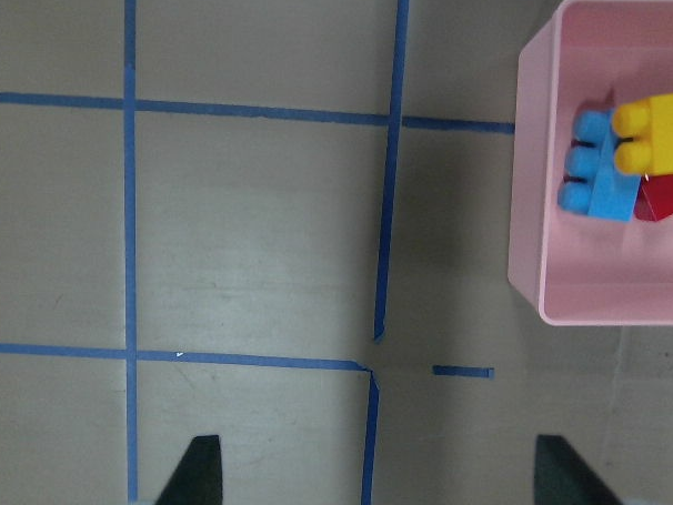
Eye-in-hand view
Measured from the camera, the surface at 320,190 is 485mm away.
The segment joining the surface at 36,124 and the surface at 526,229 has a length of 445mm.
The depth of the surface at 108,341 is 508mm.
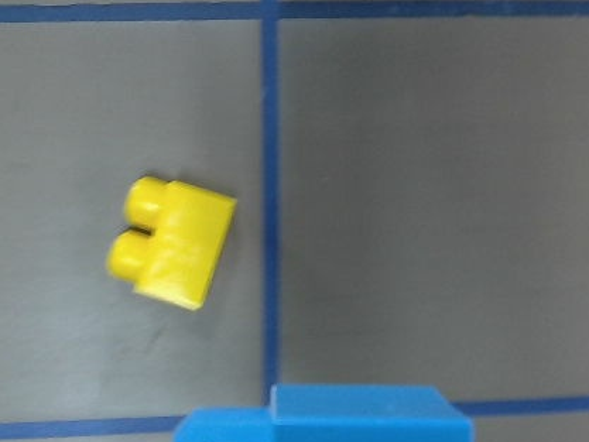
Measured from the camera, the surface at 72,383 is 379mm away.
The segment joining the surface at 50,389 and the surface at 297,17 has a length of 262mm.
The depth of the surface at 417,359 is 403mm.
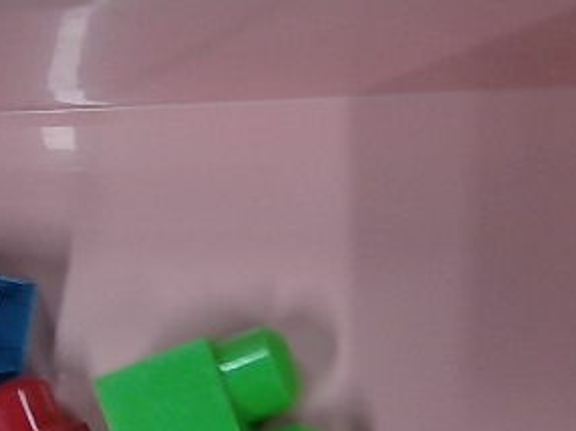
Measured from the camera, the surface at 7,317 is 307mm away.
The segment joining the surface at 164,156 and the surface at 7,317 has a length of 77mm.
The depth of the surface at 472,315 is 302mm.
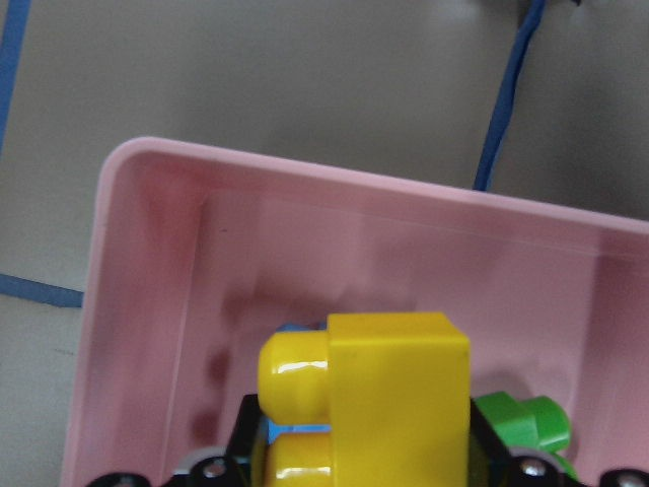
Measured from the camera, the surface at 255,222 is 242mm away.
The segment joining the surface at 199,32 and the surface at 325,117 has a length of 75mm.
The depth of the surface at 121,276 is 158mm.
